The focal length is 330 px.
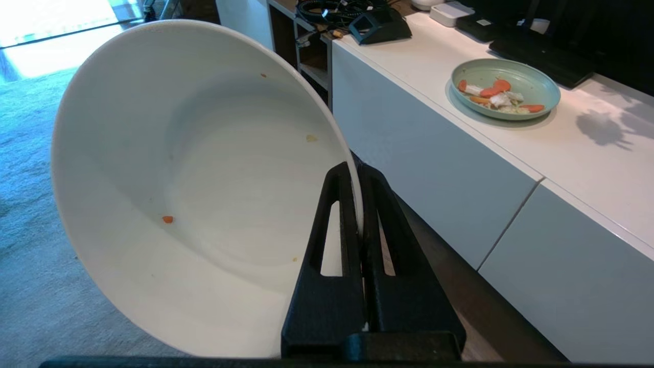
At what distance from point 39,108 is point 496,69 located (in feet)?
5.526

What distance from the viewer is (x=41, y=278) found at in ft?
2.821

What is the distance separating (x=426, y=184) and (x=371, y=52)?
13.42 inches

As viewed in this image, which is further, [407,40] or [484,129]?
[407,40]

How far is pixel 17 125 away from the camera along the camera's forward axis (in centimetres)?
127.5

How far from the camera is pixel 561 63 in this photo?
2.316 feet

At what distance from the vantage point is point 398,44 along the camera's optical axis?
0.811 metres

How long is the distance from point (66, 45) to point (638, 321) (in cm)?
242.1

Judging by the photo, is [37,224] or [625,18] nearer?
[625,18]

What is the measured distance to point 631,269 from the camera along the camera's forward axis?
0.455 metres

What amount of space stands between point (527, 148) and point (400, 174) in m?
0.317

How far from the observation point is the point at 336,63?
86.0cm

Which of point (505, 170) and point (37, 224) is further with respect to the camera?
point (37, 224)

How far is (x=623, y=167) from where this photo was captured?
1.747 feet

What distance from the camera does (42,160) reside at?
3.807 feet

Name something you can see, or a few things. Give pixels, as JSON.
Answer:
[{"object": "white dish", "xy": [194, 184]}]

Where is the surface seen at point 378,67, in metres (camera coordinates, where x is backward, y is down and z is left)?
(-0.747, -0.272, -0.114)

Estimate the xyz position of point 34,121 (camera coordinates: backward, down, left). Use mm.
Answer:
(-1294, -259, 1156)
